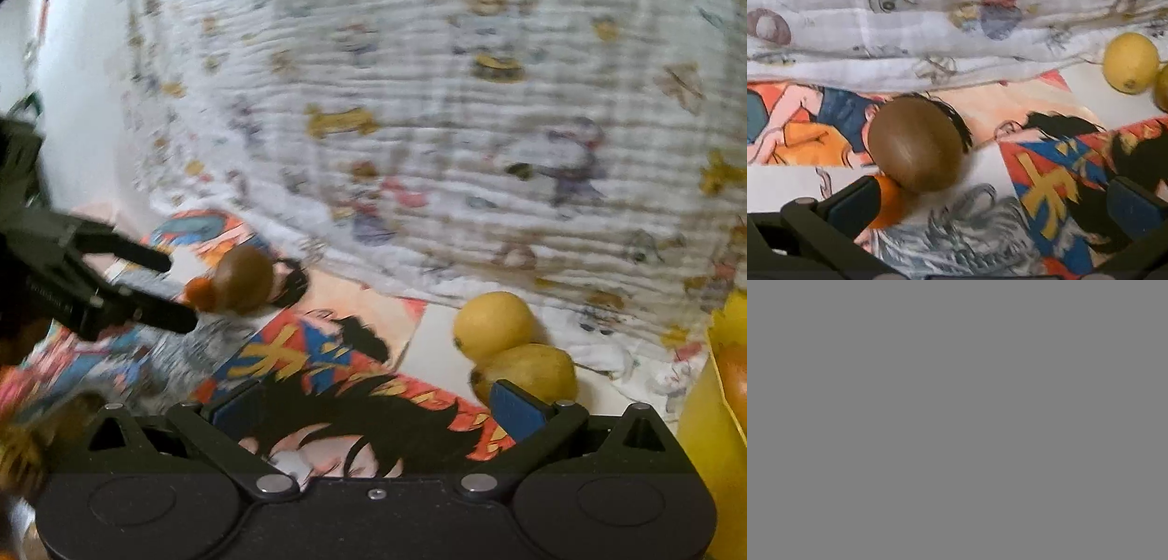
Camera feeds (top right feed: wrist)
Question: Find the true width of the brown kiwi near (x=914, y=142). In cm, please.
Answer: Best guess: 6.5 cm.

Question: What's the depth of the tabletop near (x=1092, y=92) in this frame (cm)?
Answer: Maybe 32.9 cm.

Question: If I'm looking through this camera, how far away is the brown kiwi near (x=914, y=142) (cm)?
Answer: It's 20.2 cm away.

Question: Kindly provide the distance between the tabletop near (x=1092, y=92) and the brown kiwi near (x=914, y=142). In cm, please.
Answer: The distance is about 19.0 cm.

